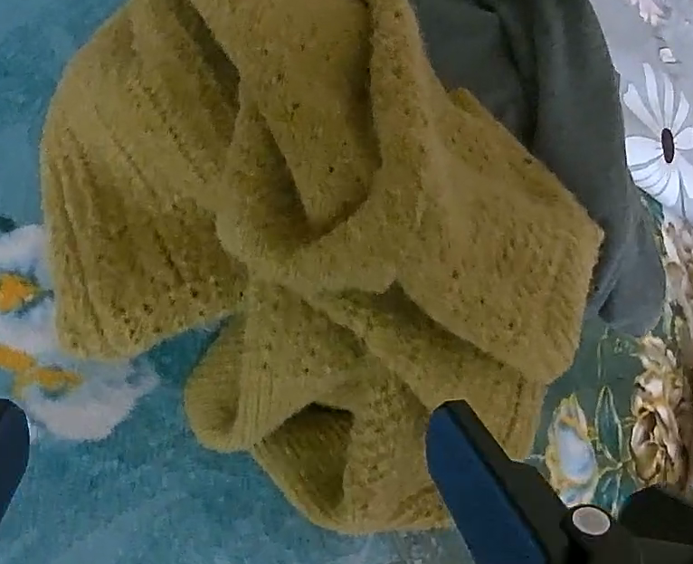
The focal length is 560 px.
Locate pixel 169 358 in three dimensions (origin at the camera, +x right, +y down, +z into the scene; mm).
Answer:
(-82, 37, 250)

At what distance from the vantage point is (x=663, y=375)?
502 millimetres

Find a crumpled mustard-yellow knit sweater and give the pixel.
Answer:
(298, 214)

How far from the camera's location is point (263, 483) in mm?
259

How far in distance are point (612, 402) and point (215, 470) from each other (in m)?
0.351

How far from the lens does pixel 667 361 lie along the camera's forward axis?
1.679 ft

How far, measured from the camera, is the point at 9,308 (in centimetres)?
21.3

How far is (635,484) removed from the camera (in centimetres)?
43.7

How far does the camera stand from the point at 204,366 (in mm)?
247

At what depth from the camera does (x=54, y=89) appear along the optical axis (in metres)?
0.248

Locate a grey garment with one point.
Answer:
(542,67)

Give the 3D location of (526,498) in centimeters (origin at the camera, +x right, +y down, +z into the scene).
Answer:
(3.2, 3.6, 8.6)

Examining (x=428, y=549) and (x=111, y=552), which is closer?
(x=111, y=552)

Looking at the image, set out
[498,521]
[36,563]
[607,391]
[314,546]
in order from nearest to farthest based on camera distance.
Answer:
[498,521] → [36,563] → [314,546] → [607,391]

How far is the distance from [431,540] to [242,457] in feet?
0.423

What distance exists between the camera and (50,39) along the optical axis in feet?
0.829

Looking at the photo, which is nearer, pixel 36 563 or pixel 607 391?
pixel 36 563

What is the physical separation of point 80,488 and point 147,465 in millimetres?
32

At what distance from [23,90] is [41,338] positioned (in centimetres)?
13.1
